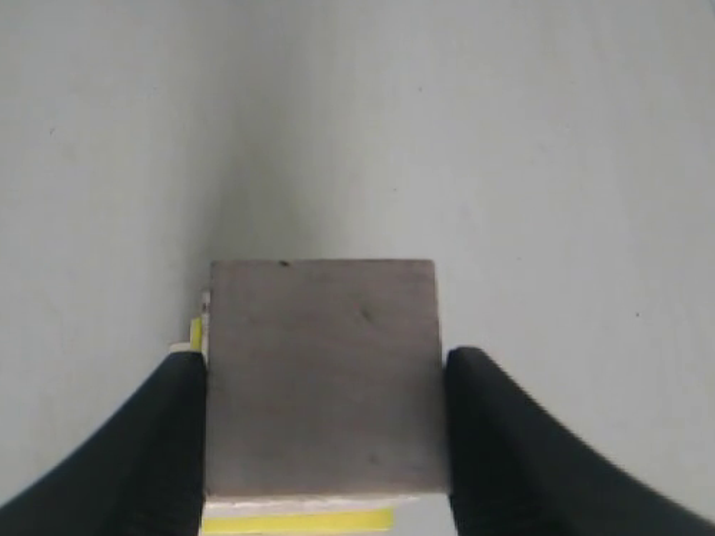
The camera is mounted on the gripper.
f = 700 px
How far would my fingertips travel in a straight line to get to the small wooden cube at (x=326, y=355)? roughly 0.011m
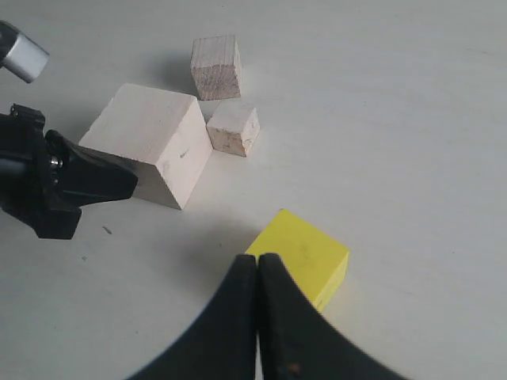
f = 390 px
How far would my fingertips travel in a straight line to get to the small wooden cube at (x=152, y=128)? roughly 0.250m
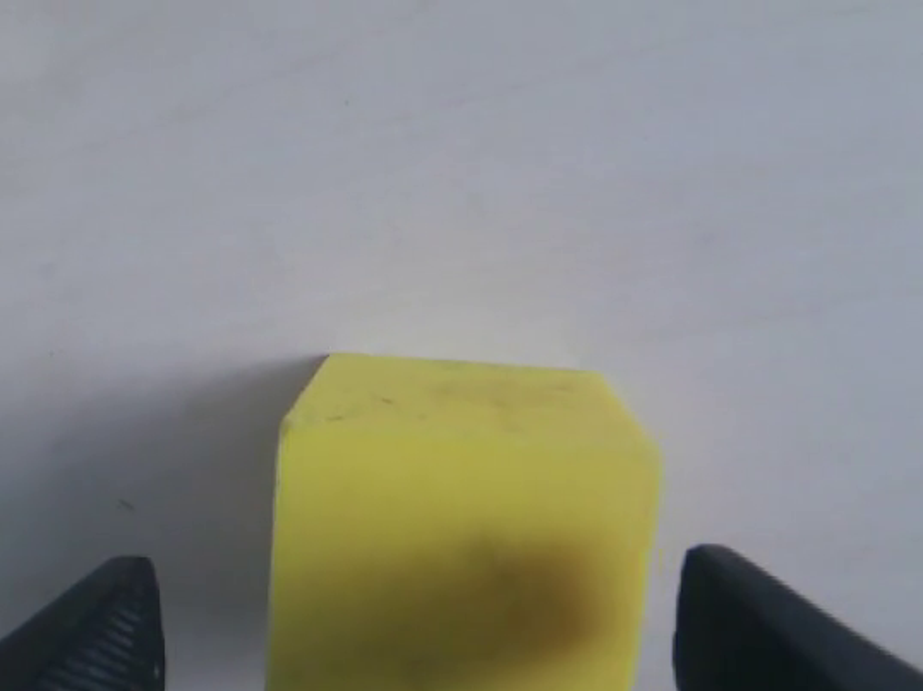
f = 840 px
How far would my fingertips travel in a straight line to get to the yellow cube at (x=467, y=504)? roughly 0.020m
